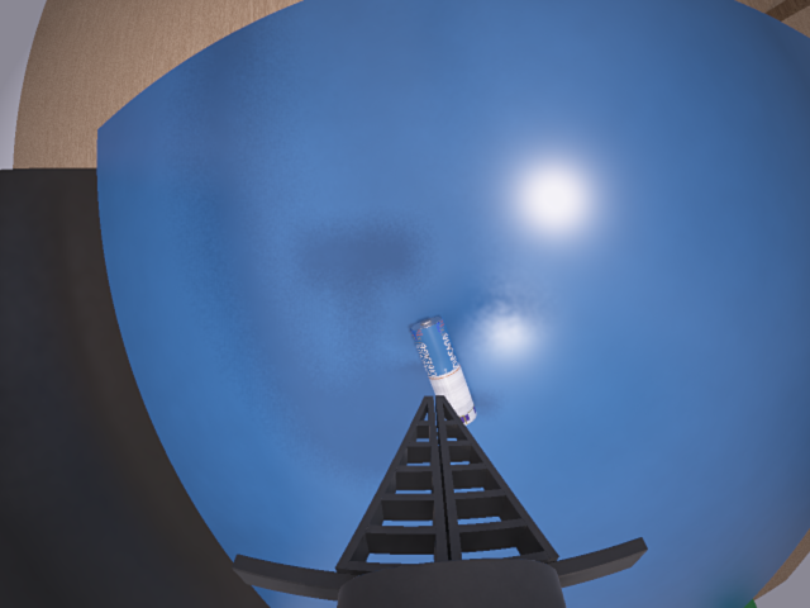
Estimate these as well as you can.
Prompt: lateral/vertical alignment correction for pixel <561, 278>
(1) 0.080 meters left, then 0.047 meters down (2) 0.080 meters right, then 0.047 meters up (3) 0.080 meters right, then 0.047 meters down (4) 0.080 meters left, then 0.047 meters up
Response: 2

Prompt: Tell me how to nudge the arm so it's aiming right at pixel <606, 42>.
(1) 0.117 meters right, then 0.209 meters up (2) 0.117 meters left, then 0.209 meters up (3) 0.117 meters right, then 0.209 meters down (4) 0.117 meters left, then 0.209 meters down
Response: 1

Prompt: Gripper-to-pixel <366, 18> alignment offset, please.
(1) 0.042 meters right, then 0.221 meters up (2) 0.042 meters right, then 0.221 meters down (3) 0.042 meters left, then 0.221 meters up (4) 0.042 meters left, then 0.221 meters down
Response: 3

